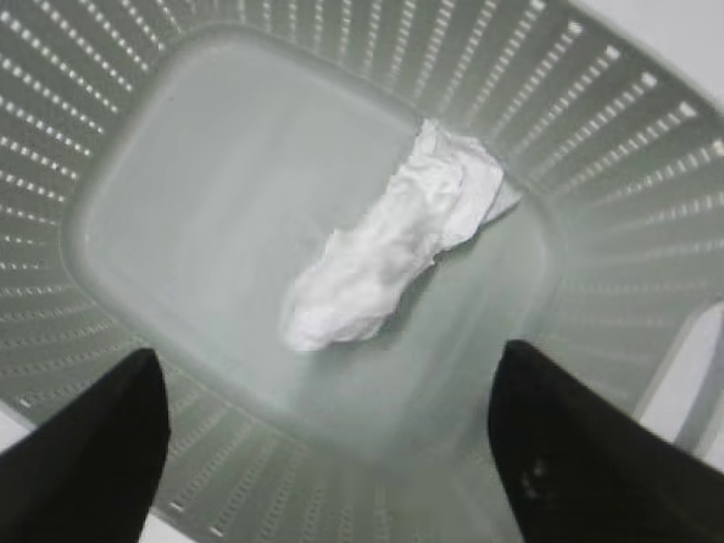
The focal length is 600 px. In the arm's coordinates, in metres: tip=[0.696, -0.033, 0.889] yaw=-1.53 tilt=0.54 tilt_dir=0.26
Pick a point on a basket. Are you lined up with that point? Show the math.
Basket: at (54, 157)
Spot straight below the gripper: (362, 364)
Error right in the image ≈ -0.108 m
Error up in the image ≈ 0.075 m
Image right, in the arm's axes = (cos(yaw), sin(yaw)) = (cos(-1.53), sin(-1.53)) = (0.041, -0.999)
Image up, in the arm's axes = (-sin(yaw), cos(yaw)) = (0.999, 0.041)
Move = error right · image right + error up · image up = -0.108 · (0.041, -0.999) + 0.075 · (0.999, 0.041) = (0.070, 0.111) m
Target = tip + move = (0.696, -0.033) + (0.070, 0.111) = (0.766, 0.078) m
Distance to move = √(0.070² + 0.111²) = 0.131 m
Lined up (within 0.02 m)? 0.131 ≥ 0.02, so no
